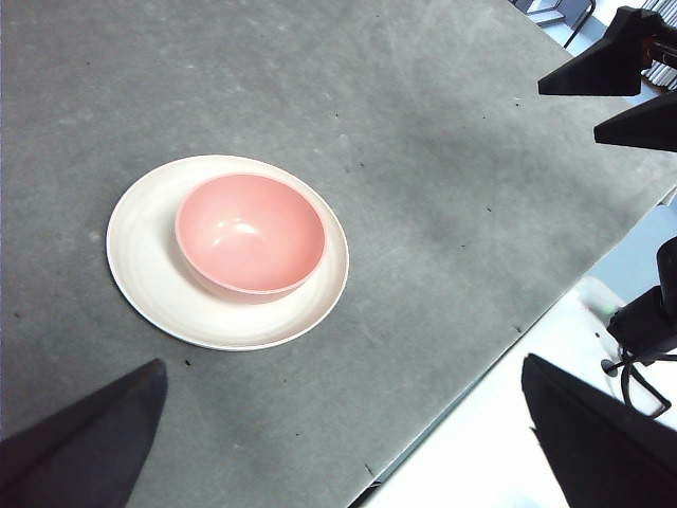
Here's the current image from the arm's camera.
the white plate est. width: 208 millimeters.
distance camera to the bowl: 443 millimeters.
